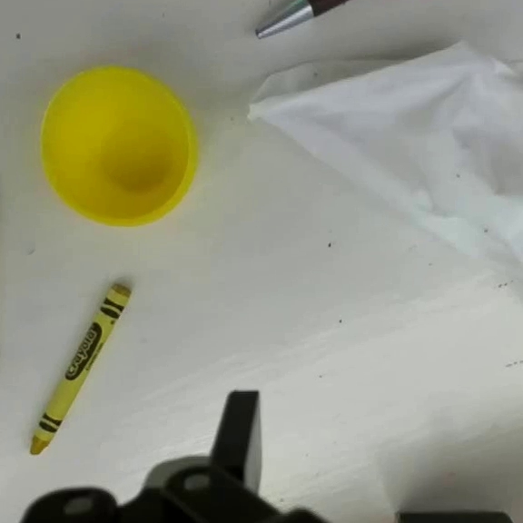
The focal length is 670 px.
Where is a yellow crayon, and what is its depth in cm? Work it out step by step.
Pixel: (116, 300)
Edge pixels: (31, 454), (123, 287)
Apparent size = √((123 - 31)² + (454 - 287)²) = 191 px
Real size ≈ 8.8 cm
Distance = focal length × real size / apparent size = 670 × 8.8 / 191 = 30.9 cm
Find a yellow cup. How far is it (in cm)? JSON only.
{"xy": [120, 146], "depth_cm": 28.6}
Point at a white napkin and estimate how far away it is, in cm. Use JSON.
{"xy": [512, 158], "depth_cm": 29.9}
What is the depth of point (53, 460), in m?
0.311
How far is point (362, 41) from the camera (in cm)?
28.7
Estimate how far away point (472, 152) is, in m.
0.297
